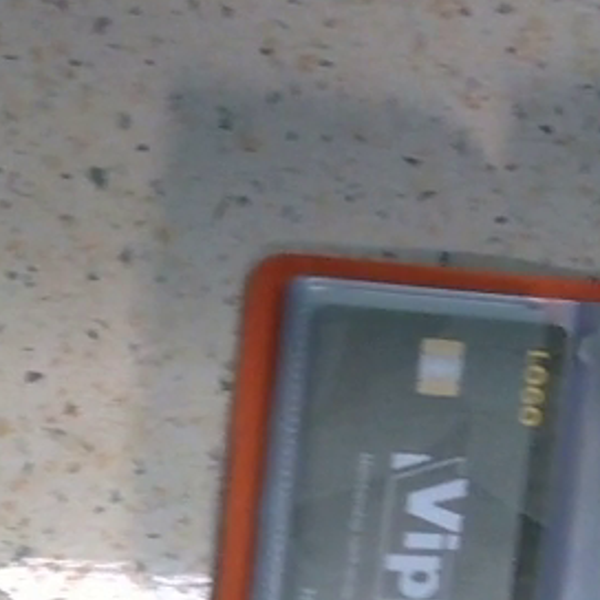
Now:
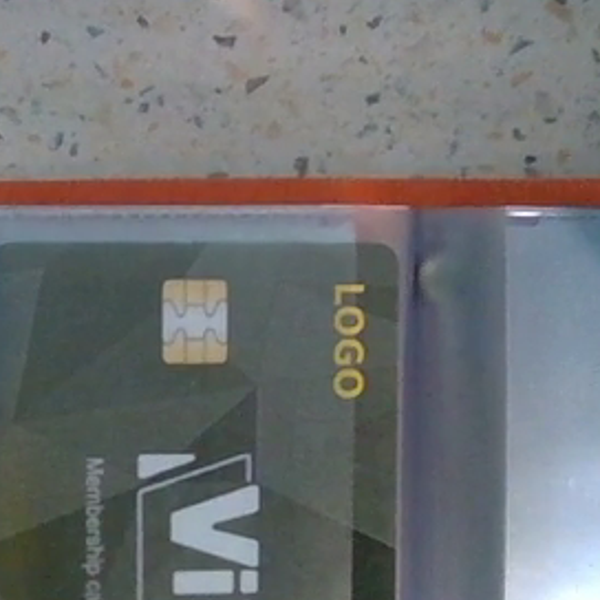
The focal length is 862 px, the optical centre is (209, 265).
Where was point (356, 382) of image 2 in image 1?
[535, 416]
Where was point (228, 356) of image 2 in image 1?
[458, 392]
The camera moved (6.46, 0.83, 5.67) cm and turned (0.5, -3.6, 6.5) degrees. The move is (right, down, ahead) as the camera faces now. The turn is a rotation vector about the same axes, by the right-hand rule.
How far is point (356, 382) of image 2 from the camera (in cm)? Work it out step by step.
Same point in image 1: (535, 416)
Lens distortion: small
Without the rotation = (535, 416) rotated by (-0.5, 3.6, -6.5) degrees = (615, 386)
Shift in x = 615 - 356 = 259 px
Pixels from centre = 615 - 209 = 406 px
Depth = (focal length * move right - pixels from centre * move ahead) / shift = (862 * 6.46 - 406 * 5.67) / 259 = (5568.52 - 2302.02) / 259 = 3266.5 / 259 = 12.6 cm
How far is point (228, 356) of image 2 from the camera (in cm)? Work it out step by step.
Same point in image 1: (458, 392)
Lens distortion: small
Without the rotation = (458, 392) rotated by (-0.5, 3.6, -6.5) degrees = (532, 370)
Shift in x = 532 - 228 = 304 px
Pixels from centre = 532 - 209 = 323 px
Depth = (focal length * move right - pixels from centre * move ahead) / shift = (862 * 6.46 - 323 * 5.67) / 304 = (5568.52 - 1831.41) / 304 = 3737.11 / 304 = 12.3 cm
